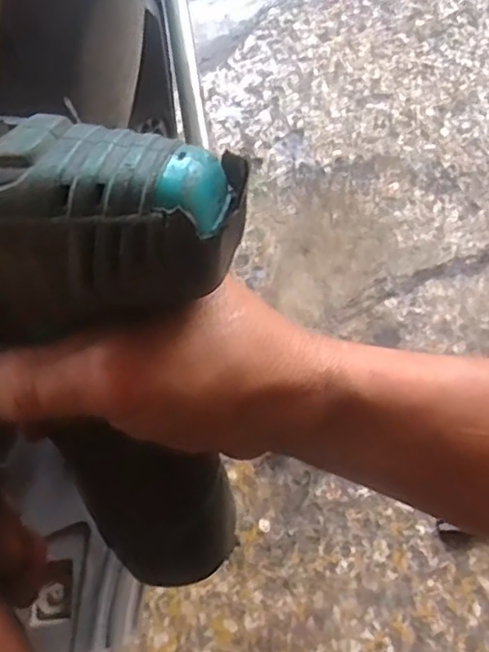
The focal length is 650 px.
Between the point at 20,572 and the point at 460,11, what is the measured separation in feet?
3.675

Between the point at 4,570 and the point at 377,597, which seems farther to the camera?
the point at 377,597

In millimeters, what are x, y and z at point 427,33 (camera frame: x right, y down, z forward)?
(310, -497, 1035)

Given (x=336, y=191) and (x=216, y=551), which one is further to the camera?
(x=336, y=191)

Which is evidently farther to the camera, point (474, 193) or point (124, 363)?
point (474, 193)

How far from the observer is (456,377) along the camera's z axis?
0.755ft

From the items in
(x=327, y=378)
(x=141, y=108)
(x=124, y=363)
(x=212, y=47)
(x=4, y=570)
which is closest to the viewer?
(x=124, y=363)

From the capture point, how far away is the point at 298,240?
86.0 centimetres

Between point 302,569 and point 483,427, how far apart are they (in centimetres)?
48.6

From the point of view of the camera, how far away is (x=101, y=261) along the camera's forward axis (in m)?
0.184

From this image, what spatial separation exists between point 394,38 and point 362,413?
98.2cm

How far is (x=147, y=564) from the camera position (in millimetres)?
287

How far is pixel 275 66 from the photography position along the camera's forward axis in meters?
1.023

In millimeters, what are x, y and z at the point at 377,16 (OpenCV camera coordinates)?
(232, -540, 1071)

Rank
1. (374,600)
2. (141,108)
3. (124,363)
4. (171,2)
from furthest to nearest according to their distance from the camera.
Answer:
(374,600)
(171,2)
(141,108)
(124,363)

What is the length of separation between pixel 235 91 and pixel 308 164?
192mm

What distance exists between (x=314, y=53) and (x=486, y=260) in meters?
0.470

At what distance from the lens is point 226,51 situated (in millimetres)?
1049

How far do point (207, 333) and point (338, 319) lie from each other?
23.43 inches

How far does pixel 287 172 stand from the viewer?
0.916 meters

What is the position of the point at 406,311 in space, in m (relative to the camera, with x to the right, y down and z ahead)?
(0.204, -0.019, 0.790)

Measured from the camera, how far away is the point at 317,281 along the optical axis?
0.828 meters

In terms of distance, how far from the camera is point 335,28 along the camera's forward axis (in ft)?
3.474
